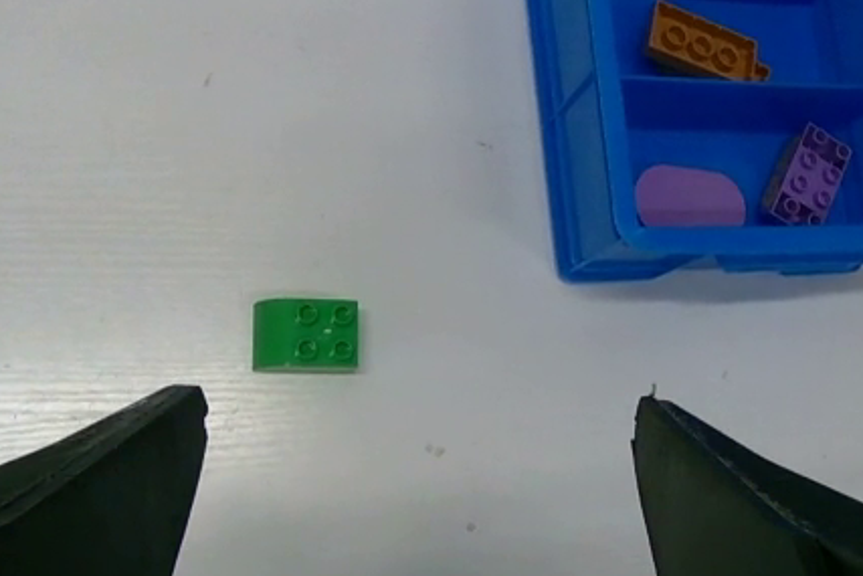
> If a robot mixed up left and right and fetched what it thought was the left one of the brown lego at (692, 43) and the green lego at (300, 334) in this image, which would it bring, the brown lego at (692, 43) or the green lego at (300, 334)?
The brown lego
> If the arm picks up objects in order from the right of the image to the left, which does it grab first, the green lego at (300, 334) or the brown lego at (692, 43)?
The brown lego
